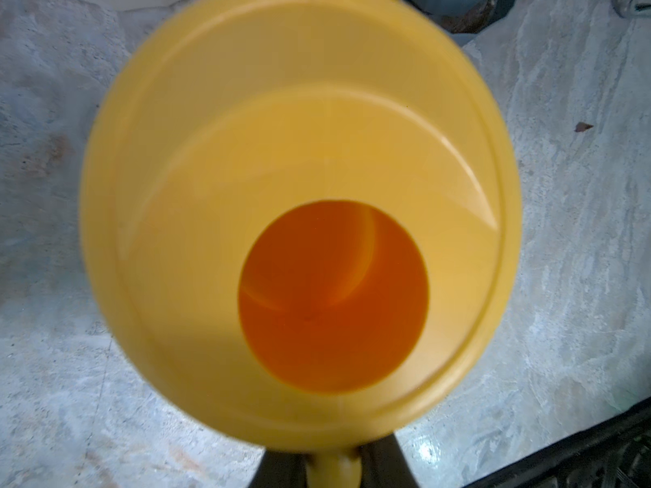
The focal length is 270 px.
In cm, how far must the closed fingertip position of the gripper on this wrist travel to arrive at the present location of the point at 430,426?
17.1

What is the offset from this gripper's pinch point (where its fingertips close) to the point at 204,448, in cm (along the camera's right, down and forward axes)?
(-8.0, 7.1, 8.0)

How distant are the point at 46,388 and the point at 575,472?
1.385 feet

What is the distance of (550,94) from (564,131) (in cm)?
3.4

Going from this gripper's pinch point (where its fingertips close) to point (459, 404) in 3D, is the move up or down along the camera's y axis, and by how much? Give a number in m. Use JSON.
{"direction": "down", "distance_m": 0.074}

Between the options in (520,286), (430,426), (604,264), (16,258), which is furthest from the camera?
(604,264)

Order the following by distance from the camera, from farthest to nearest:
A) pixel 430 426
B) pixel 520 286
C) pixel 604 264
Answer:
pixel 604 264, pixel 520 286, pixel 430 426

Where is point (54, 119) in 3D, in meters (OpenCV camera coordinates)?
(-0.147, -0.063, 0.153)

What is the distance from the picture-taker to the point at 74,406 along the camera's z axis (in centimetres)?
15.8

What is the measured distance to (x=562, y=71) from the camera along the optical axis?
9.67 inches

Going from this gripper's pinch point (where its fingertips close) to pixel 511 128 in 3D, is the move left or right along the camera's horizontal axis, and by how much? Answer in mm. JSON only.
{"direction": "right", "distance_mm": 158}

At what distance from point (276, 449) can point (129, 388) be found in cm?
15.4

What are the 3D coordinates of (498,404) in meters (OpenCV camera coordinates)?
(0.152, 0.132, 0.234)

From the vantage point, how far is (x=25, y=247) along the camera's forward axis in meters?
0.151

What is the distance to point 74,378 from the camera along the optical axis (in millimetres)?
157

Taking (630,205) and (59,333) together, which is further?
(630,205)

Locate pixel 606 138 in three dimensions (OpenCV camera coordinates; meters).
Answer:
(0.277, -0.097, 0.262)

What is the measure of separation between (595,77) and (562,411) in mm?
302

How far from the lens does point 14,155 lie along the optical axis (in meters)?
0.150

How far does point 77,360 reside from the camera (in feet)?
0.518

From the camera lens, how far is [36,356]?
6.03 inches

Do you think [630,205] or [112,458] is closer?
[112,458]

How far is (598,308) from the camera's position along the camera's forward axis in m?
0.263

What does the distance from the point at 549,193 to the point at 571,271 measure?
0.075m

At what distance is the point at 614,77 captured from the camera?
0.864 ft

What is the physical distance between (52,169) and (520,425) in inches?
15.31

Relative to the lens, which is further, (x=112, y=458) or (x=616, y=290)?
(x=616, y=290)
